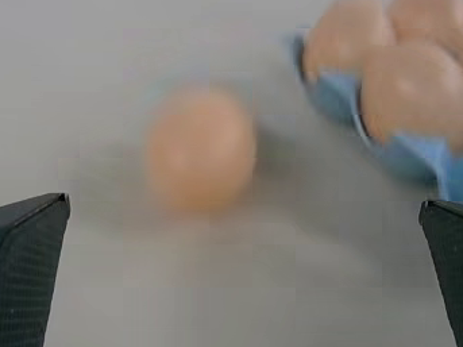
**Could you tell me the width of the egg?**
My estimate is 3.7cm.

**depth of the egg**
Roughly 17.3cm from the viewpoint.

